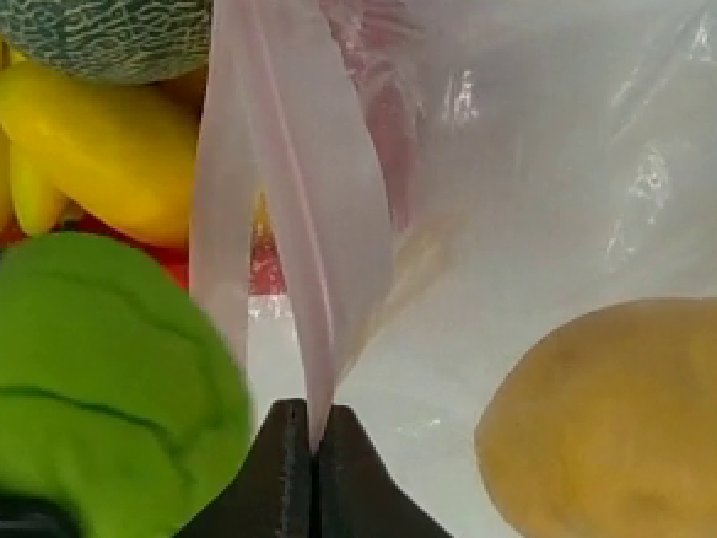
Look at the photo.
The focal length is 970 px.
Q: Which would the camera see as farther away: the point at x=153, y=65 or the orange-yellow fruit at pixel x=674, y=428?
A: The point at x=153, y=65 is the more distant one.
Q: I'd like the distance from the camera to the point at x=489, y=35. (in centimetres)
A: Depth: 35.7 cm.
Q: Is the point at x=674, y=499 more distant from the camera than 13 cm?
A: yes
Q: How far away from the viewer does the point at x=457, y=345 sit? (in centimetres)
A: 37.1 cm or so.
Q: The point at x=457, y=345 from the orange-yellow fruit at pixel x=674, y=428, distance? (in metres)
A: Around 0.156 m.
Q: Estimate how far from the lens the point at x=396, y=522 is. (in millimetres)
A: That's 96 mm.
